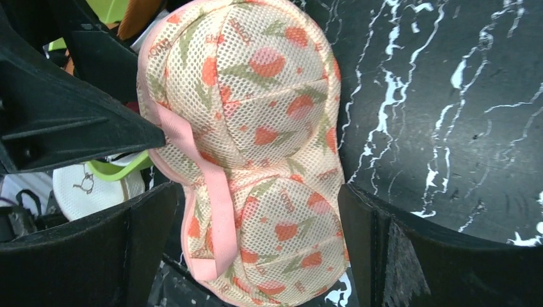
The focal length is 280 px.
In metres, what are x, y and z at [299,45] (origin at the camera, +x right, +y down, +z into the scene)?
(0.022, -0.087, 0.217)

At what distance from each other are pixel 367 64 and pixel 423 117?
80mm

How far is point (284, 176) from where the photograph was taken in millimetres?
233

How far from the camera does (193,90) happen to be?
0.644ft

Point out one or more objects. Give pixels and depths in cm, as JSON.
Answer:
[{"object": "laundry bag", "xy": [256, 128], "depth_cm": 21.2}]

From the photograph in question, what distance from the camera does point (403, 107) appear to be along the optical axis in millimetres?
280

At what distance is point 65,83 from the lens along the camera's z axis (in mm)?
147

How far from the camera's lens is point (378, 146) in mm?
289

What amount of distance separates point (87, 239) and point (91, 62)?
191 millimetres

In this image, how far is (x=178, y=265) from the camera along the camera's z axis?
408mm

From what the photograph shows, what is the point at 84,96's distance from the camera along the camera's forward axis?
153 millimetres

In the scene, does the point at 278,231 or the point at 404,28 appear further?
the point at 404,28

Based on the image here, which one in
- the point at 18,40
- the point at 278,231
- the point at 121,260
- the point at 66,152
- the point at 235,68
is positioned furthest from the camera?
the point at 278,231

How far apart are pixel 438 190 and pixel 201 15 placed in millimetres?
259

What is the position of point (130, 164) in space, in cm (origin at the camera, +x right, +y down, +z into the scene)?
(-17.6, 1.0, 34.3)

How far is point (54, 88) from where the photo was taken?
0.148 m

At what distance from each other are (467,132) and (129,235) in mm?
286

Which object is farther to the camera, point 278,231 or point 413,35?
point 413,35
